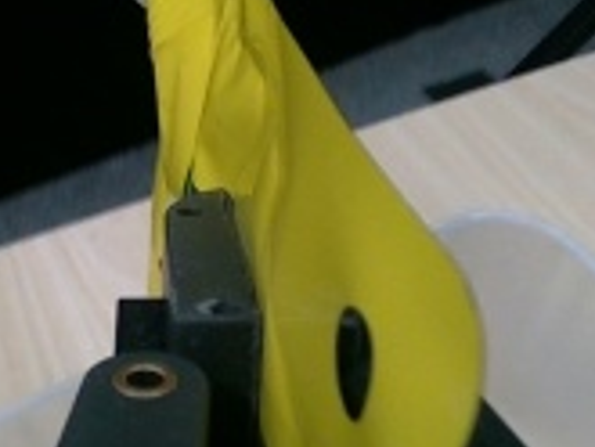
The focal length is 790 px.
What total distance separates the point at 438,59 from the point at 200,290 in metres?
1.233

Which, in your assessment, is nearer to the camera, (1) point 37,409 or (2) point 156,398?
(2) point 156,398

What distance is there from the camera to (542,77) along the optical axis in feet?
1.484

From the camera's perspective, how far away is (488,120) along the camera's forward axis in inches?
16.89

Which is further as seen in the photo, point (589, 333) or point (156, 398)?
point (589, 333)

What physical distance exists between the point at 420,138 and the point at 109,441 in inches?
14.61

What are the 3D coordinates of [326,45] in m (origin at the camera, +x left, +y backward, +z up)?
(-0.037, -1.100, 0.247)

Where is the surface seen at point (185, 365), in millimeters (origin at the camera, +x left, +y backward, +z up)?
(10, -72, -13)

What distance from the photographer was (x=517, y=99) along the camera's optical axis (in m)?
0.441

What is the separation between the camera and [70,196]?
3.275 ft

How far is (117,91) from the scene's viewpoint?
0.939m

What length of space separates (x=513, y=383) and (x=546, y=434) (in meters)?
0.019

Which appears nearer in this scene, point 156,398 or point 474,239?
point 156,398

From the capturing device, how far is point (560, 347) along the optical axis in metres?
0.272

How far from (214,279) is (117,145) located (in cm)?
94.3

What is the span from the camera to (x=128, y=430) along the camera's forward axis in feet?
0.208

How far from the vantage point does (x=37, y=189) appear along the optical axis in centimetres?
96.9
